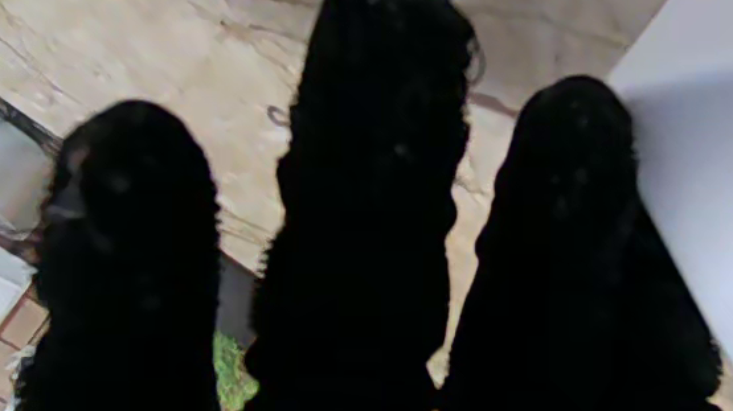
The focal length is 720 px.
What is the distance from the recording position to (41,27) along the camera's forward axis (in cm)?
25.7

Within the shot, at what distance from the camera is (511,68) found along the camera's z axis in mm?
167

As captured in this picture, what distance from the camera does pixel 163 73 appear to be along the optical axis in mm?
246

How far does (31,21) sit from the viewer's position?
256 mm

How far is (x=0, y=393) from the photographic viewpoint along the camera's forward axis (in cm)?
42.9

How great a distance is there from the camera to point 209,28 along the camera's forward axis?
0.21 meters

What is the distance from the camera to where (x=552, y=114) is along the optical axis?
0.304 feet

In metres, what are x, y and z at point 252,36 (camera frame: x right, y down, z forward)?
(-0.031, -0.047, 0.205)

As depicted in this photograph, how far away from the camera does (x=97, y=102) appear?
0.29 m

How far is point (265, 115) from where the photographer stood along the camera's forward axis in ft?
0.79
